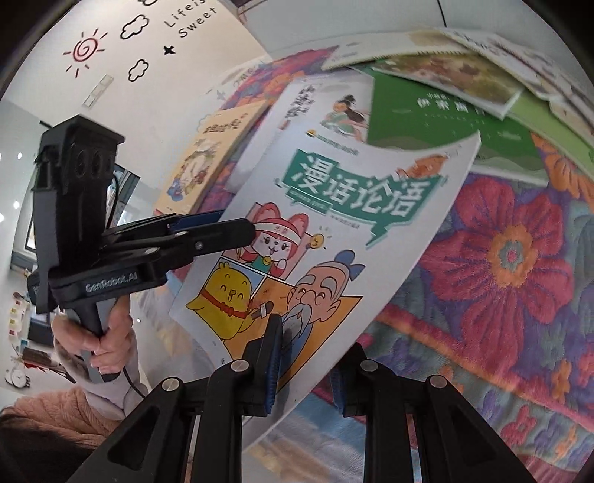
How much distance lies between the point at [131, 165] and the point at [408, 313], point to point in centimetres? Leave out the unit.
173.8
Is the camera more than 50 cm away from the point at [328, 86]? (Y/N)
N
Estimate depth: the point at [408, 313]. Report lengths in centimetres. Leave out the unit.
12.9
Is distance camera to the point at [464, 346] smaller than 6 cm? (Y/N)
N
